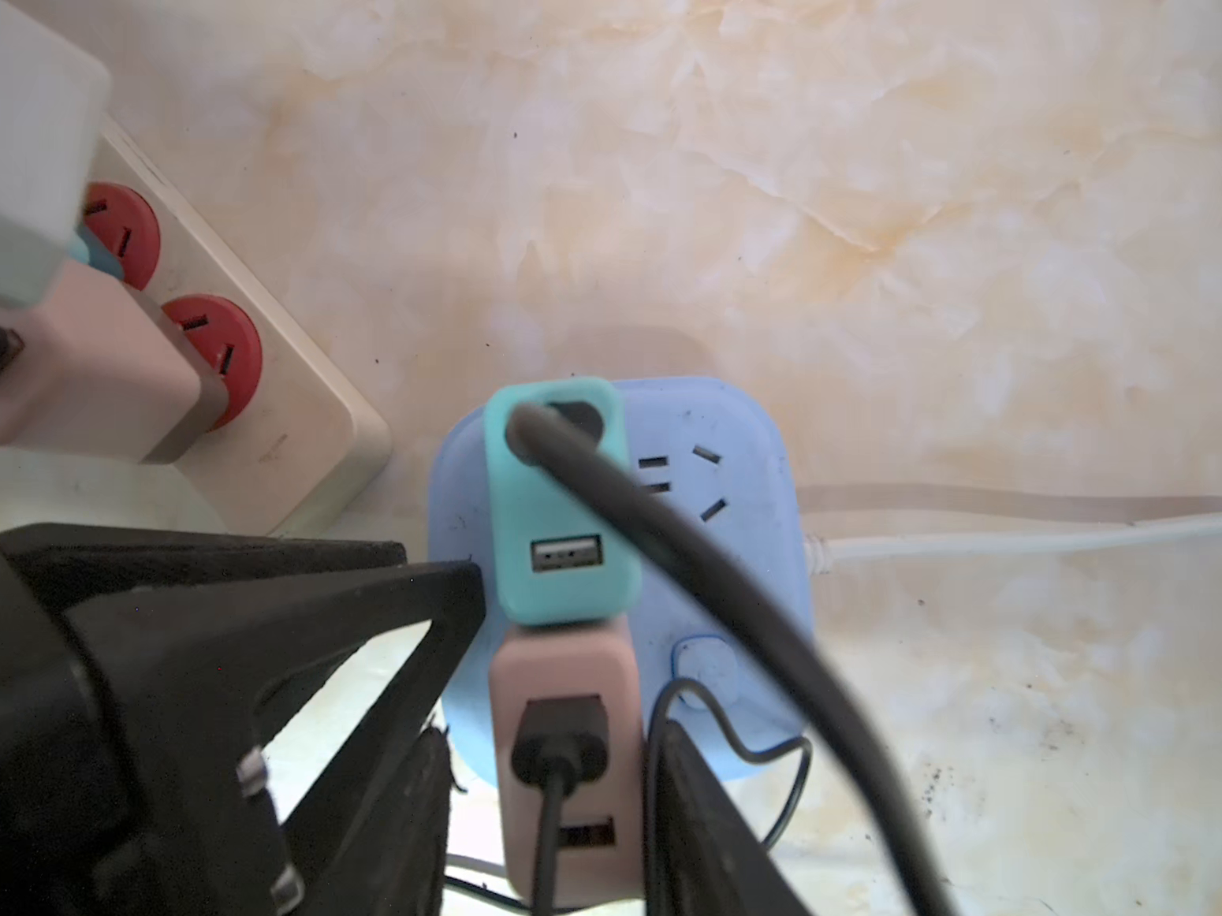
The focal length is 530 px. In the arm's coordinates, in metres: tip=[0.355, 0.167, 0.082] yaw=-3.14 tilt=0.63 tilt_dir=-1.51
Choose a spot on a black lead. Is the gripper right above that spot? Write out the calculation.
Black lead: at (549, 834)
Going straight down, the gripper lands at: (552, 757)
Gap right in the image ≈ 0.000 m
Gap up in the image ≈ -0.002 m
Image right, in the arm's axes = (cos(yaw), sin(yaw)) = (cos(-3.14), sin(-3.14)) = (-1.000, -0.002)
Image up, in the arm's axes = (-sin(yaw), cos(yaw)) = (0.002, -1.000)
Move = gap right * image right + gap up * image up = 0.000 * (-1.000, -0.002) + (-0.002) * (0.002, -1.000) = (0.000, 0.002) m
Goal = tip + move = (0.355, 0.167) + (0.000, 0.002) = (0.355, 0.169) m
Length of the move = sqrt(0.000^2 + 0.002^2) = 0.002 m
Lined up (within 0.02 m)? 0.002 < 0.02, so yes
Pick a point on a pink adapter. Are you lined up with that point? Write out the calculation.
Pink adapter: at (567, 662)
Going straight down, the gripper lands at: (552, 757)
Gap right in the image ≈ 0.002 m
Gap up in the image ≈ 0.017 m
Image right, in the arm's axes = (cos(yaw), sin(yaw)) = (cos(-3.14), sin(-3.14)) = (-1.000, -0.002)
Image up, in the arm's axes = (-sin(yaw), cos(yaw)) = (0.002, -1.000)
Move = gap right * image right + gap up * image up = 0.002 * (-1.000, -0.002) + 0.017 * (0.002, -1.000) = (-0.002, -0.017) m
Goal = tip + move = (0.355, 0.167) + (-0.002, -0.017) = (0.353, 0.150) m
Length of the move = sqrt((-0.002)^2 + (-0.017)^2) = 0.017 m
Lined up (within 0.02 m)? 0.017 < 0.02, so yes
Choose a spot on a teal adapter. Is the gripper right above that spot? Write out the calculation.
Teal adapter: at (516, 508)
Going straight down, the gripper lands at: (552, 757)
Gap right in the image ≈ -0.007 m
Gap up in the image ≈ 0.042 m
Image right, in the arm's axes = (cos(yaw), sin(yaw)) = (cos(-3.14), sin(-3.14)) = (-1.000, -0.002)
Image up, in the arm's axes = (-sin(yaw), cos(yaw)) = (0.002, -1.000)
Move = gap right * image right + gap up * image up = -0.007 * (-1.000, -0.002) + 0.042 * (0.002, -1.000) = (0.007, -0.042) m
Goal = tip + move = (0.355, 0.167) + (0.007, -0.042) = (0.362, 0.125) m
Length of the move = sqrt(0.007^2 + (-0.042)^2) = 0.043 m
Lined up (within 0.02 m)? 0.043 >= 0.02, so no
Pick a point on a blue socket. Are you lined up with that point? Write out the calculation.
Blue socket: at (762, 523)
Going straight down, the gripper lands at: (552, 757)
Gap right in the image ≈ 0.052 m
Gap up in the image ≈ 0.042 m
Image right, in the arm's axes = (cos(yaw), sin(yaw)) = (cos(-3.14), sin(-3.14)) = (-1.000, -0.002)
Image up, in the arm's axes = (-sin(yaw), cos(yaw)) = (0.002, -1.000)
Move = gap right * image right + gap up * image up = 0.052 * (-1.000, -0.002) + 0.042 * (0.002, -1.000) = (-0.052, -0.042) m
Goal = tip + move = (0.355, 0.167) + (-0.052, -0.042) = (0.303, 0.125) m
Length of the move = sqrt((-0.052)^2 + (-0.042)^2) = 0.067 m
Lined up (within 0.02 m)? 0.067 >= 0.02, so no
